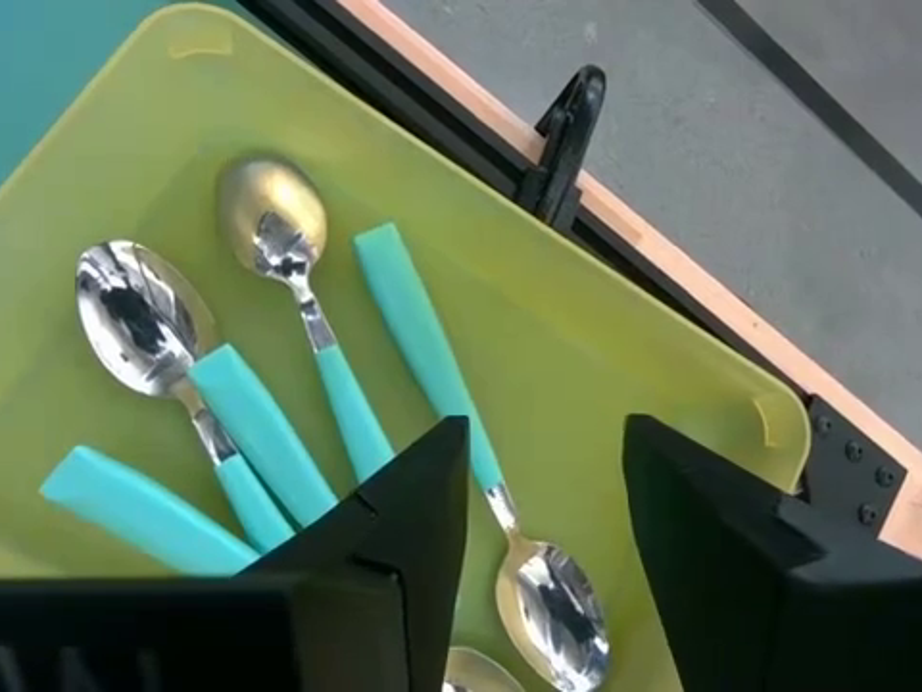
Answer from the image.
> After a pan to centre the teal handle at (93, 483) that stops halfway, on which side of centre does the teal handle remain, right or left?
Left
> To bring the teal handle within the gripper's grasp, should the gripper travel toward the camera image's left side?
Yes
